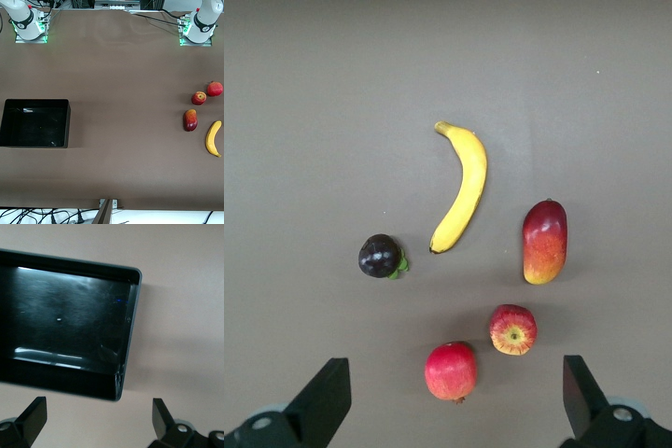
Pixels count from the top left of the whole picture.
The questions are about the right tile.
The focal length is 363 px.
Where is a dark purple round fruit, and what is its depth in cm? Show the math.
Pixel: (379, 255)
Opposite edges: (380, 234), (380, 277)
Apparent size = 277 - 234 = 43 px
True size ≈ 6.0 cm
Depth = focal length × true size / apparent size = 363 × 6.0 / 43 = 50.7 cm
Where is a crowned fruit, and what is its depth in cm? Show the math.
Pixel: (450, 369)
Opposite edges: (450, 342), (450, 399)
Apparent size = 399 - 342 = 57 px
True size ≈ 7.7 cm
Depth = focal length × true size / apparent size = 363 × 7.7 / 57 = 49.0 cm
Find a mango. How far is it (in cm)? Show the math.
Pixel: (544, 243)
Opposite edges: (544, 201), (544, 283)
Apparent size = 283 - 201 = 82 px
True size ≈ 11.6 cm
Depth = focal length × true size / apparent size = 363 × 11.6 / 82 = 51.4 cm
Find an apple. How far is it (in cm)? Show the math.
Pixel: (512, 329)
Opposite edges: (513, 305), (513, 355)
Apparent size = 355 - 305 = 50 px
True size ≈ 6.8 cm
Depth = focal length × true size / apparent size = 363 × 6.8 / 50 = 49.4 cm
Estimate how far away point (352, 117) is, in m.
0.53
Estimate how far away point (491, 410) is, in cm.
57.2
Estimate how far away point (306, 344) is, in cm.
56.6
